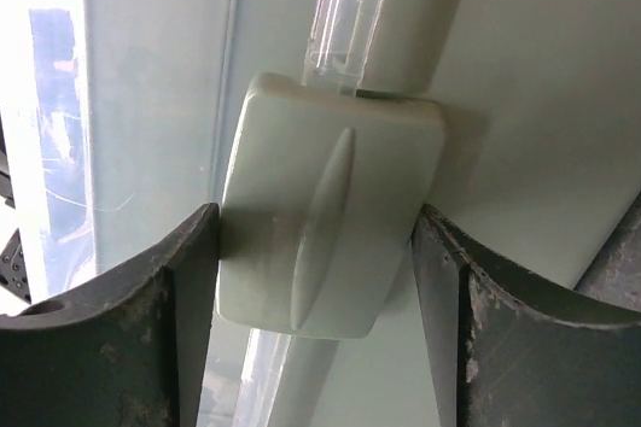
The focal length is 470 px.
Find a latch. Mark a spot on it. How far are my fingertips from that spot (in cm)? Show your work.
Where the fingertips would meet: at (317, 213), depth ≈ 14.9 cm
Latch: at (326, 215), depth ≈ 12.9 cm
Forward = object depth − fingertip depth = 12.9 − 14.9 = -2.0 cm
Right of the fingertips ≈ 0.3 cm
Down from the fingertips ≈ -0.2 cm
Straight-line distance = √(forward² + right² + down²) = √((-2.0)² + 0.3² + (-0.2)²) = 2.0 cm
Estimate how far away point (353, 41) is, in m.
0.130
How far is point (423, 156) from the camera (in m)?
0.124
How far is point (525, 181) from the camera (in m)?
0.152
